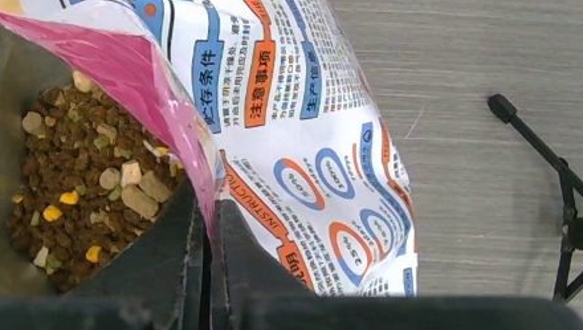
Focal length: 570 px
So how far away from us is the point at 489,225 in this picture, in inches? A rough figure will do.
It's about 18 inches away.

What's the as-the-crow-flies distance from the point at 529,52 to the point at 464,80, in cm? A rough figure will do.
Best guess: 6 centimetres.

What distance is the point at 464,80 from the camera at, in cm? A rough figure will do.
That's 46 centimetres.

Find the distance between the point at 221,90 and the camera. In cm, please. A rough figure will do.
Its depth is about 16 centimetres.

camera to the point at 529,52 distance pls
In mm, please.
Maybe 470 millimetres.

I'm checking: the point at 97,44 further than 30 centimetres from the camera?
No

